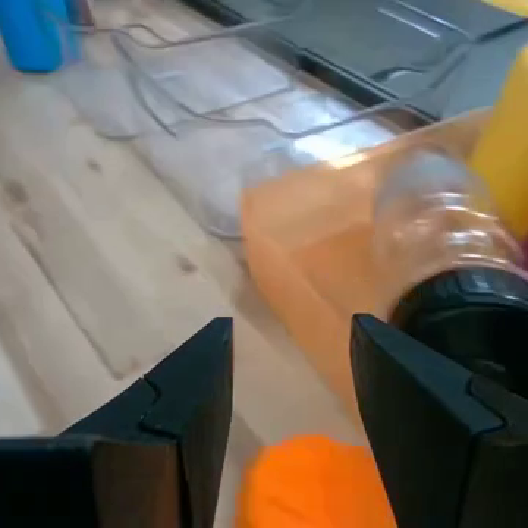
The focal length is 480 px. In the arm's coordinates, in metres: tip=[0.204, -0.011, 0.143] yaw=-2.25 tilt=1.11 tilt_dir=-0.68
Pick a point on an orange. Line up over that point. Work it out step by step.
Orange: at (319, 477)
Where the gripper would land: (282, 494)
Error right in the picture ≈ 0.015 m
Error up in the picture ≈ 0.007 m
Picture right, in the arm's axes = (cos(yaw), sin(yaw)) = (cos(-2.25), sin(-2.25)) = (-0.628, -0.778)
Picture up, in the arm's axes = (-sin(yaw), cos(yaw)) = (0.778, -0.628)
Move = error right × picture right + error up × picture up = 0.015 × (-0.628, -0.778) + 0.007 × (0.778, -0.628) = (-0.004, -0.016) m
Goal = tip + move = (0.204, -0.011) + (-0.004, -0.016) = (0.200, -0.027) m
Distance to move = √((-0.004)² + (-0.016)²) = 0.016 m
Lined up before moving (within 0.02 m)? 0.016 < 0.02, so yes
